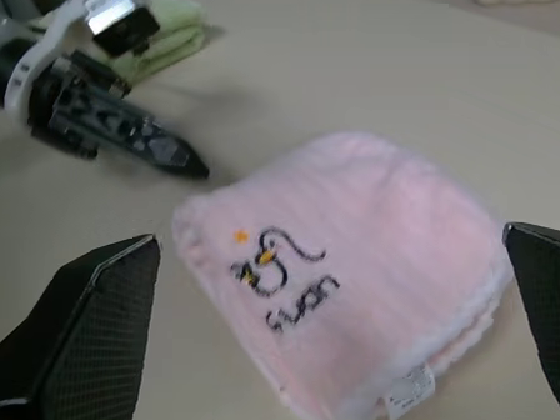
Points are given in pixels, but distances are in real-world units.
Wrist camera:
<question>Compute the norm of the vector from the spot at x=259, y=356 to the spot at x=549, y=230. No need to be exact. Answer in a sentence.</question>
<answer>The real-world distance between the spot at x=259, y=356 and the spot at x=549, y=230 is approximately 16 centimetres.</answer>
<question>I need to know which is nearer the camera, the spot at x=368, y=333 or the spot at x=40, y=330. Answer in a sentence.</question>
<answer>Of the two, the spot at x=368, y=333 and the spot at x=40, y=330, the one nearest the camera is the spot at x=40, y=330.</answer>
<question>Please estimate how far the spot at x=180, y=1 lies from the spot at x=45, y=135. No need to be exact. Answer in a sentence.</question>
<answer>In the real scene, the spot at x=180, y=1 and the spot at x=45, y=135 are separated by 26 centimetres, point to point.</answer>
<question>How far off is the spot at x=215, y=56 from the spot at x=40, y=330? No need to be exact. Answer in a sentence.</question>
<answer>The 3D distance between the spot at x=40, y=330 and the spot at x=215, y=56 comes to 47 centimetres.</answer>
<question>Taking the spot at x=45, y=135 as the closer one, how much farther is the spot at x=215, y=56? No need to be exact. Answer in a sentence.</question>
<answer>Along the optical axis, the spot at x=215, y=56 is offset behind the spot at x=45, y=135 by 19 centimetres.</answer>
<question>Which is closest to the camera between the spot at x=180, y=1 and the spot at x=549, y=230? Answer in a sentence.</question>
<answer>Checking the spot at x=180, y=1 against the spot at x=549, y=230, the one with less depth is the spot at x=549, y=230.</answer>
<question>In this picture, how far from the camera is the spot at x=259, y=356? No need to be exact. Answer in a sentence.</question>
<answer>The estimated depth of the spot at x=259, y=356 from the camera is 22 centimetres.</answer>
